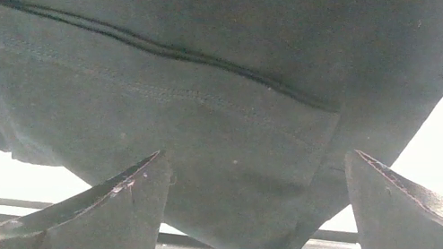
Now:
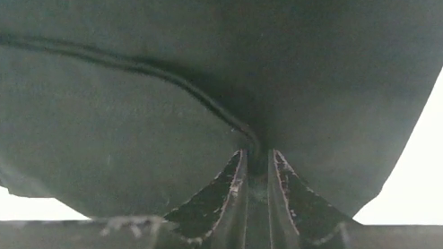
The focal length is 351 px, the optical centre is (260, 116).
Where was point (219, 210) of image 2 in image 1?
on the gripper
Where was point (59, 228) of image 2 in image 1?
on the gripper
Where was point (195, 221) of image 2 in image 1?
on the gripper
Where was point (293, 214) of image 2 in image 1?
on the gripper
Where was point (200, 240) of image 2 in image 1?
on the gripper
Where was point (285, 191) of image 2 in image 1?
on the gripper
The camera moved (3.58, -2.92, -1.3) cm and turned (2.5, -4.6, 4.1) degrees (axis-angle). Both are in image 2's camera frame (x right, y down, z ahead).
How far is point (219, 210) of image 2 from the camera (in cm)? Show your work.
Match in image 1: it moves with the camera, so can't triangulate
Depth ≈ 8.6 cm
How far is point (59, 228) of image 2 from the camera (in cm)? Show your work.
Match in image 1: it moves with the camera, so can't triangulate
Depth ≈ 3.4 cm
